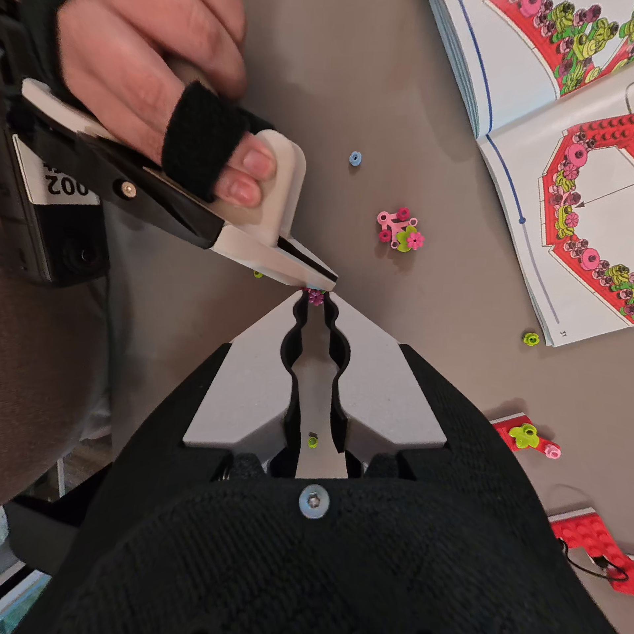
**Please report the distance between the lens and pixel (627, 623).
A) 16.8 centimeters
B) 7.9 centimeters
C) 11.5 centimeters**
A

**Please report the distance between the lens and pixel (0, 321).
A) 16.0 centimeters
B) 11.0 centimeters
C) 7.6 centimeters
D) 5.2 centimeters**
A

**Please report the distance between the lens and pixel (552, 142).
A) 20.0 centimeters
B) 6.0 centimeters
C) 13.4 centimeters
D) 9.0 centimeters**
C

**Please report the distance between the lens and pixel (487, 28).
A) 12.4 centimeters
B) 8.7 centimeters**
A

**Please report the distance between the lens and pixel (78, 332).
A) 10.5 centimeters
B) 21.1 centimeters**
B

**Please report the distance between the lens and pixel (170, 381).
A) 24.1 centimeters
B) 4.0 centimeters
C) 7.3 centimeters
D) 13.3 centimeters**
A

